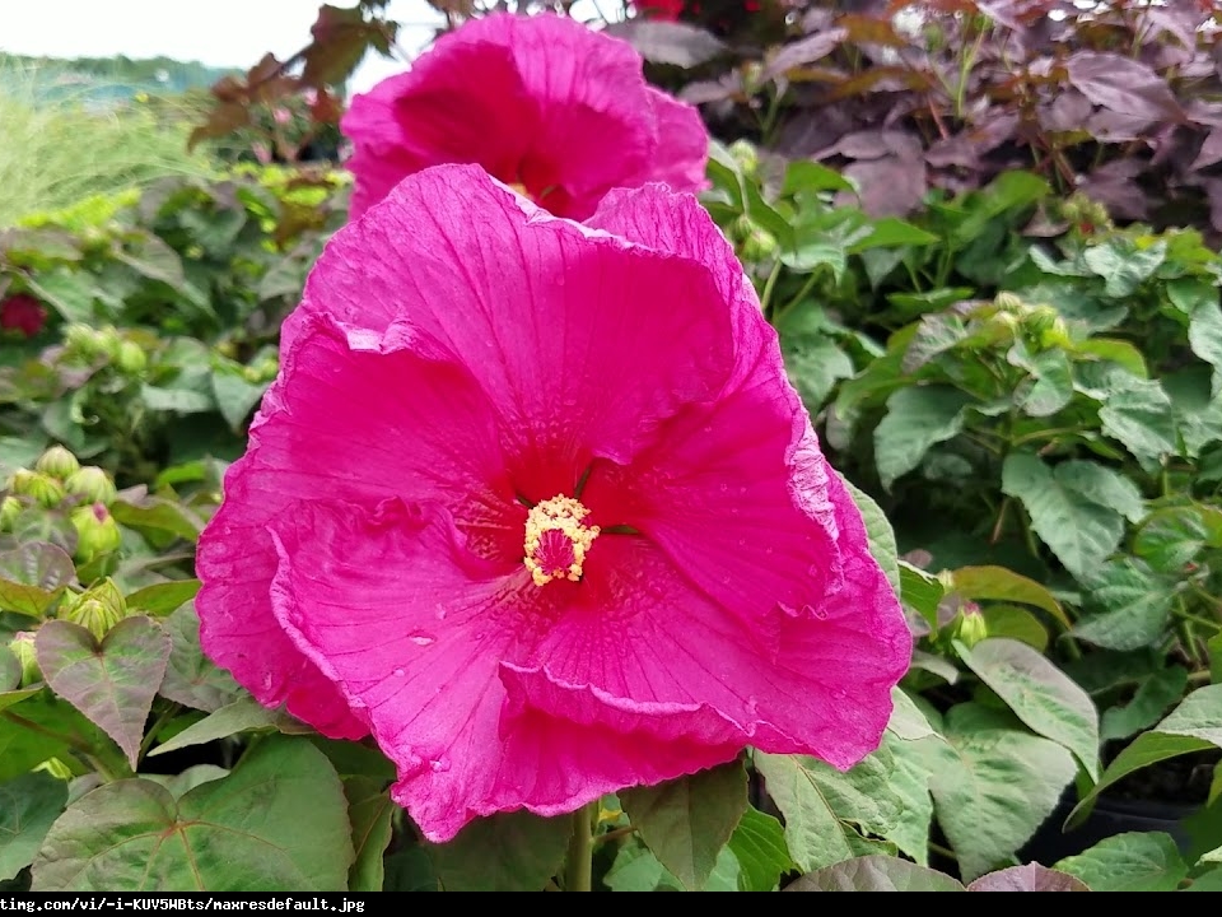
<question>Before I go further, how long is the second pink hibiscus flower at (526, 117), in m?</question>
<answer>0.171 m.</answer>
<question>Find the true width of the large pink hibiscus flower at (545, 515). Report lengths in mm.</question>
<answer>210 mm.</answer>
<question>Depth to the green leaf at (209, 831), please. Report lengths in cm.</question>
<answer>40.2 cm.</answer>
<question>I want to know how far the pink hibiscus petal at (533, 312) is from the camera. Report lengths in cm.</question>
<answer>42.2 cm.</answer>
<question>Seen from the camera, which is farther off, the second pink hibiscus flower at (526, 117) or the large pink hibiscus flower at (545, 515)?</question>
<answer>The second pink hibiscus flower.</answer>
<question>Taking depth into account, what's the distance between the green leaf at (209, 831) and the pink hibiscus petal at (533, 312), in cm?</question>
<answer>18.1 cm.</answer>
